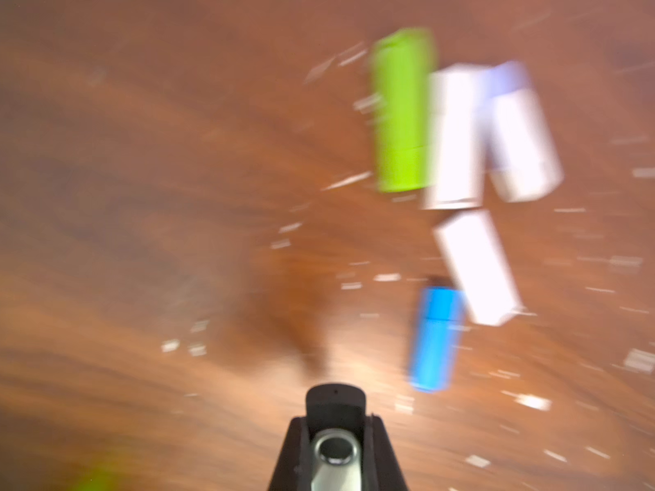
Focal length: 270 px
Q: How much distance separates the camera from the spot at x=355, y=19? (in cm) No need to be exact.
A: 12 cm or so.
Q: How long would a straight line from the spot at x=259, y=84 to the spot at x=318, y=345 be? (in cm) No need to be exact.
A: They're about 11 cm apart.
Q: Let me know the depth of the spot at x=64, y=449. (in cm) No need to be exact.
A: Somewhere near 12 cm.
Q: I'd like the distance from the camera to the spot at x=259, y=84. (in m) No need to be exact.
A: Depth: 0.11 m.
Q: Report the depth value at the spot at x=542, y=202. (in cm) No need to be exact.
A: I'd estimate 14 cm.
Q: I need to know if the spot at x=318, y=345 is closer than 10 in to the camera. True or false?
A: True.
